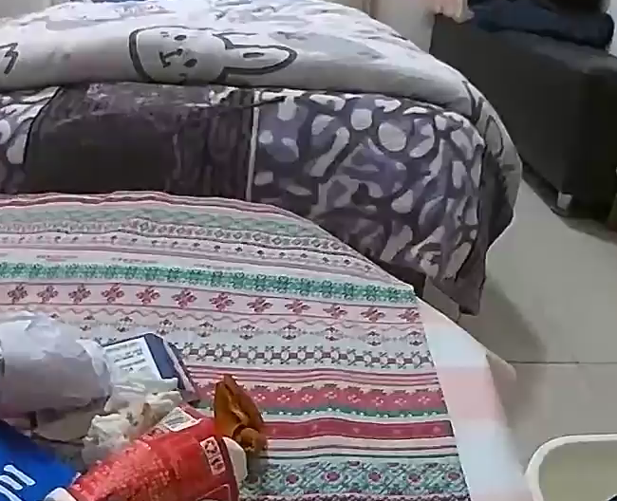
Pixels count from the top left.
[request] What's the distance from my viewpoint to point column 561, row 16?
[reply] About 1.726 m
[request] Distance of point column 401, row 289 from the lens?
[reply] About 0.470 m
[request] Depth check: which is nearer the camera, point column 584, row 266 or point column 607, row 427?
[reply] Point column 607, row 427
[request] Distance of point column 550, row 200 relative to point column 265, row 353?
[reply] About 1.258 m
[request] Of point column 550, row 200 and point column 265, row 353, which has the smaller depth?
[reply] Point column 265, row 353
[request] I want to know how far point column 432, row 10 is from the camera.
[reply] About 2.394 m
[request] Measure how far point column 432, row 10 and point column 607, row 427 are from each other.
[reply] About 2.136 m
